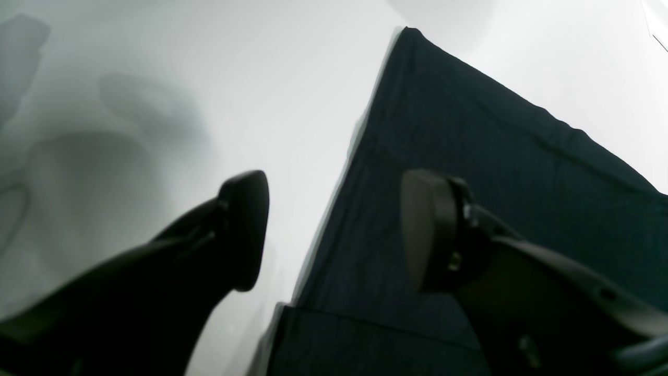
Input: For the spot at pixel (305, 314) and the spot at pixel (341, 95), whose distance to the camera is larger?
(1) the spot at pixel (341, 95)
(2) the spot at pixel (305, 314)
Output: 1
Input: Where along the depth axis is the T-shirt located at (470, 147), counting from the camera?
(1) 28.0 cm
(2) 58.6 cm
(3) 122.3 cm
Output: 1
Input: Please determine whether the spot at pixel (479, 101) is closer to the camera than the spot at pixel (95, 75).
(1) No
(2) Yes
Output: 1
